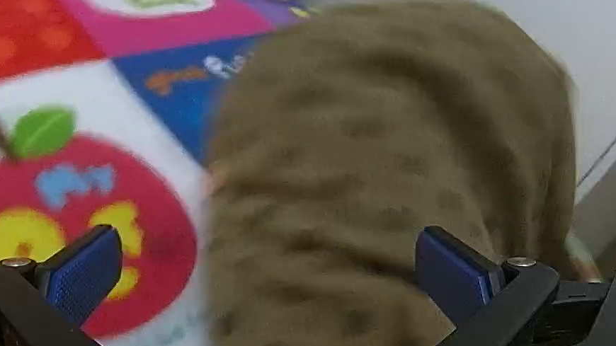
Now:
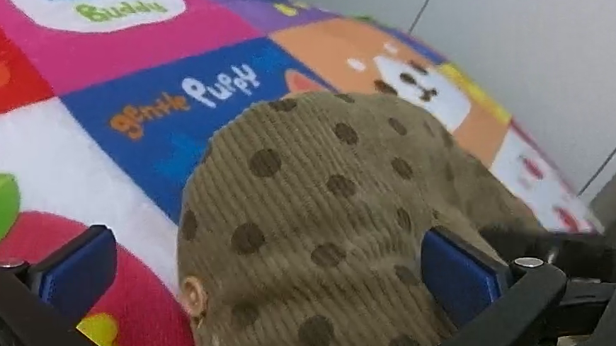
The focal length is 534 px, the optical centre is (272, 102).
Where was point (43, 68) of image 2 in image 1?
[98, 38]
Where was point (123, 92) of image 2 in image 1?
[159, 61]
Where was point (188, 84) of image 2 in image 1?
[210, 60]
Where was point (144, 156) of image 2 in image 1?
[172, 106]
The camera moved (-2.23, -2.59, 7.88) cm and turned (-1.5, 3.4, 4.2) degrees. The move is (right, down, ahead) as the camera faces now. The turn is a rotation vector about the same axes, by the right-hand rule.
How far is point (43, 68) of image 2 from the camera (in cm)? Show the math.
In image 1: (98, 38)
Lens distortion: too large to triangulate
Estimated depth ≈ 26.2 cm
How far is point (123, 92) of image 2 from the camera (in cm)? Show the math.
In image 1: (159, 61)
Lens distortion: small
Without the rotation = (159, 61) rotated by (1.5, -3.4, -4.2) degrees = (122, 56)
Shift in y = 56 - 92 = -36 px
Pixels from centre = 56 - 102 = -46 px
Depth = (focal length · move down - pixels from centre · move ahead) / shift = (534 · (-2.59) - (-46) · 7.88) / (-36) = (-1383.06 - (-362.48)) / (-36) = -1020.58 / (-36) = 28.3 cm
